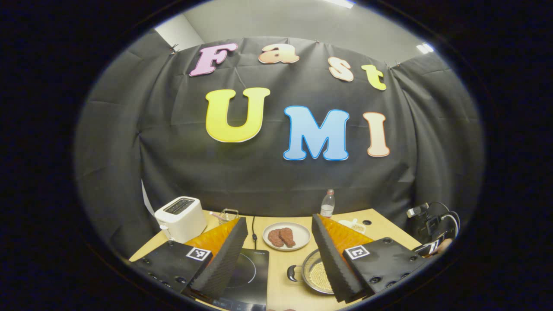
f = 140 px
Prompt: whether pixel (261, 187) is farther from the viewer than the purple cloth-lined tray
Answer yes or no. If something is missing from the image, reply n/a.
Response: n/a

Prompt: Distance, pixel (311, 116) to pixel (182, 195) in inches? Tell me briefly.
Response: approx 36.8 in

